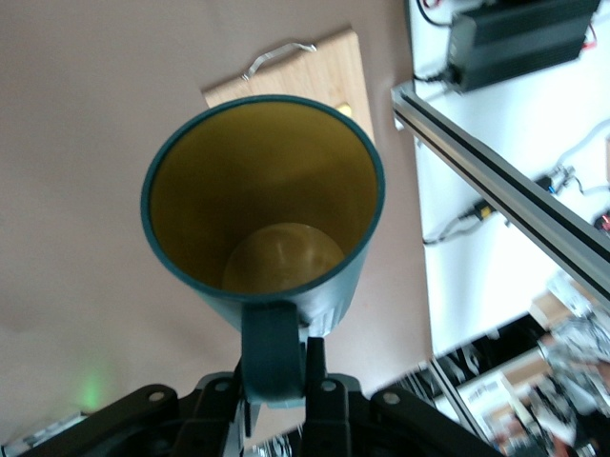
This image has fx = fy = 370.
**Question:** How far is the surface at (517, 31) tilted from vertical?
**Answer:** 89 degrees

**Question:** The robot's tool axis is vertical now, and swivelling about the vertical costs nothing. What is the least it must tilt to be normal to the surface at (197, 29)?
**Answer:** 0 degrees

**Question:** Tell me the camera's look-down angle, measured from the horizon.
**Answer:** 44 degrees

